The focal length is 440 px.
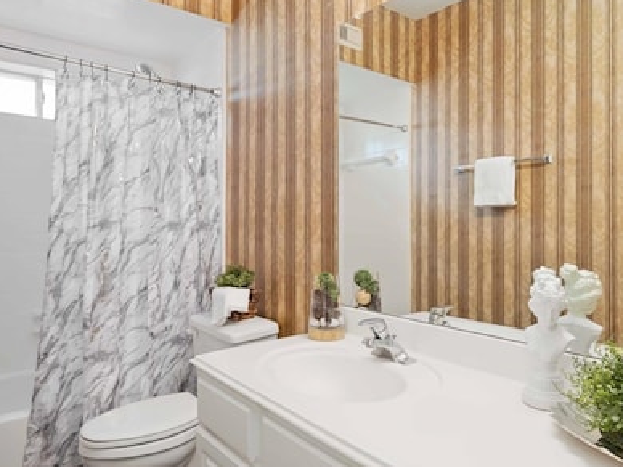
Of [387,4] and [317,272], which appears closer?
[387,4]

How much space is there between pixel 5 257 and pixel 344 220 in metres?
2.06

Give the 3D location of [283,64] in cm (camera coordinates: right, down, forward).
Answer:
(-11, -73, 191)

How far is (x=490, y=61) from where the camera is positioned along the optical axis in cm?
115

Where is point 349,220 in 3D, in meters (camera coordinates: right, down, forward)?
(0.15, -0.05, 1.60)

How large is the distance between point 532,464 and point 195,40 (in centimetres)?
256

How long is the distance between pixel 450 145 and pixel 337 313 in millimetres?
687

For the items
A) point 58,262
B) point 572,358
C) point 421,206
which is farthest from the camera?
point 58,262

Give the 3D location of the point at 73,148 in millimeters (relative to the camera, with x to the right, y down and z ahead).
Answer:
(-1042, -376, 2022)

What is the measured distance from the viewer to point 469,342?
1161mm

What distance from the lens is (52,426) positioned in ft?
6.52

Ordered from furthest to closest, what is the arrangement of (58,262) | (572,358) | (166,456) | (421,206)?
(58,262)
(166,456)
(421,206)
(572,358)

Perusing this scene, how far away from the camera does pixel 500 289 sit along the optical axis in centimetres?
113

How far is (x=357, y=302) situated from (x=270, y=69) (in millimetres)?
1130

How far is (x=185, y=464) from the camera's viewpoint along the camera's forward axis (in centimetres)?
182

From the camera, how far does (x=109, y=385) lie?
203 cm

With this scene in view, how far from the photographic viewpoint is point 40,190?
8.74 ft

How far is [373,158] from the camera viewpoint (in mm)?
1518

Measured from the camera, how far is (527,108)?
1061 mm

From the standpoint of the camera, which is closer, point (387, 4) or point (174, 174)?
point (387, 4)

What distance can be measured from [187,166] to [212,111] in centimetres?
34

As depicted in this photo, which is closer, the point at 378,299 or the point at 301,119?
the point at 378,299

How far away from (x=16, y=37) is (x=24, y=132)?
0.50 m
